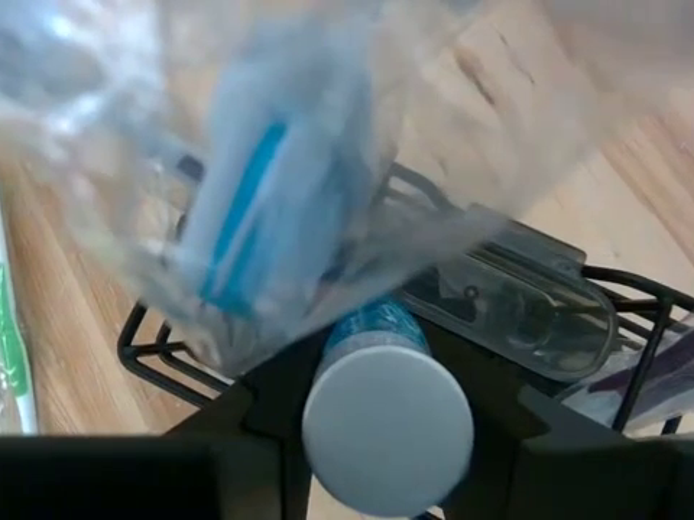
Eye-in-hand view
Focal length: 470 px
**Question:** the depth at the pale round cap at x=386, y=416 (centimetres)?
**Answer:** about 6.4 centimetres

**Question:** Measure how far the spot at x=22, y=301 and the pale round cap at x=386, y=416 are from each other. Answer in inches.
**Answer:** about 8.4 inches

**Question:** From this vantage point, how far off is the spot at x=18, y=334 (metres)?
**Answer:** about 0.202 metres

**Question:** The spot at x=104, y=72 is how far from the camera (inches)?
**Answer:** about 8.2 inches

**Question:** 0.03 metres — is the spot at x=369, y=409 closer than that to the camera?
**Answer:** nope

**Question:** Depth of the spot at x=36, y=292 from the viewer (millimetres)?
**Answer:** about 210 millimetres

